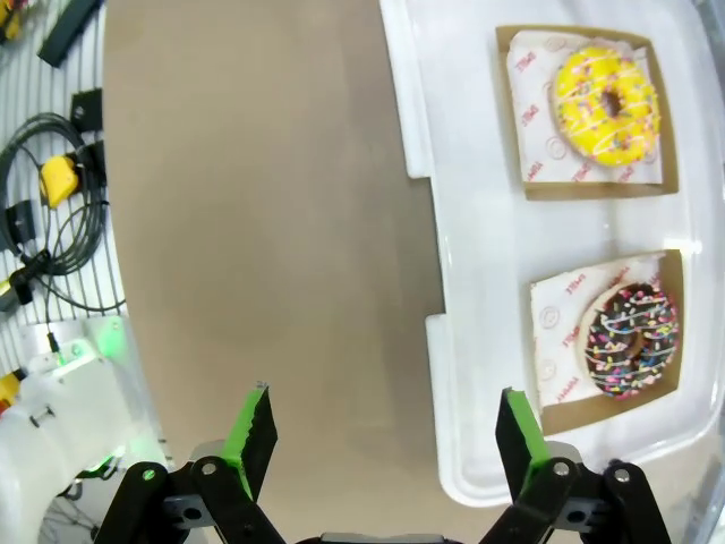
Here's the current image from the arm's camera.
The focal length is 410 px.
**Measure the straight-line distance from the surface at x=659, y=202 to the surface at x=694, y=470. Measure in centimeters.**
Close to 33.1 centimeters.

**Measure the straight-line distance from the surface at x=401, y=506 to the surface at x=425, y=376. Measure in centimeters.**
Close to 13.8 centimeters.

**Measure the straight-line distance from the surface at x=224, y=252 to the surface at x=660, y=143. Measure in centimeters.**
Close to 36.4 centimeters.

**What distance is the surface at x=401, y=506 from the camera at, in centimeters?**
That's 34.7 centimeters.

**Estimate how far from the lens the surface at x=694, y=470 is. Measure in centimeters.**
Looks like 33.4 centimeters.

